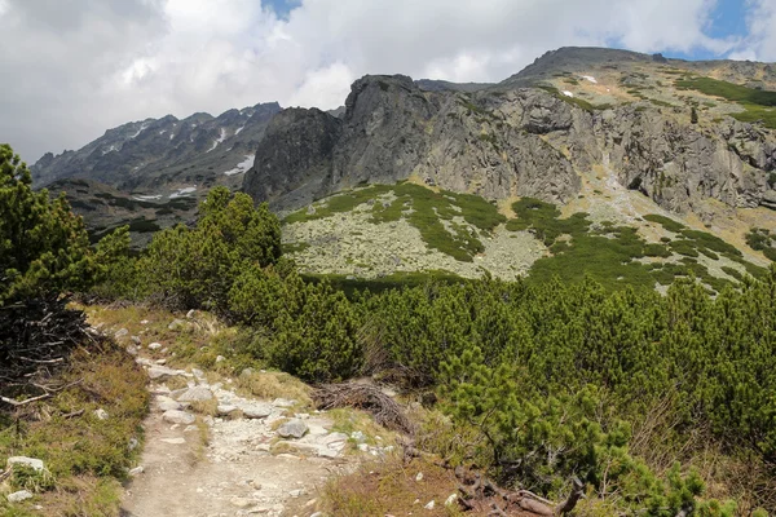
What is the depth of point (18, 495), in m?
5.04
